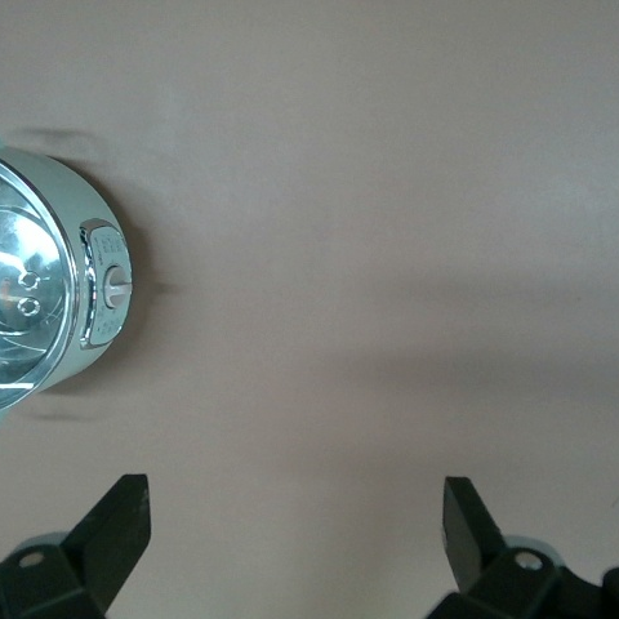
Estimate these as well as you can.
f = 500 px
State the gripper-frame displacement from the fingertips to the pot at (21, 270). Estimate: 28.8 cm to the left, 7.8 cm up and 32.6 cm forward.
